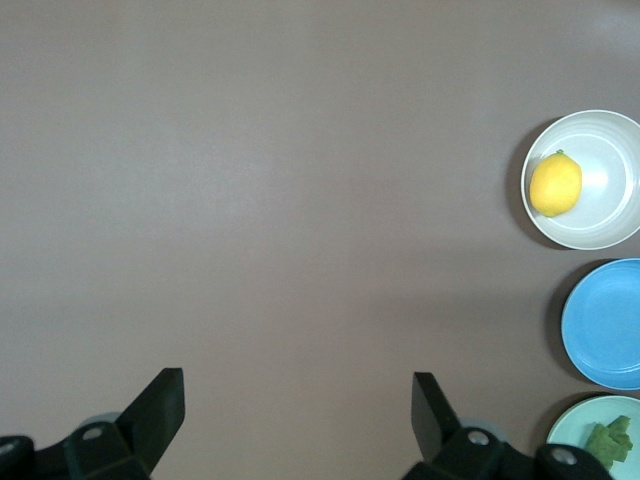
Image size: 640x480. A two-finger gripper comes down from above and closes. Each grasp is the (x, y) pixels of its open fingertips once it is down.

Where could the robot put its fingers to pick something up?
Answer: [[538, 157], [565, 214]]

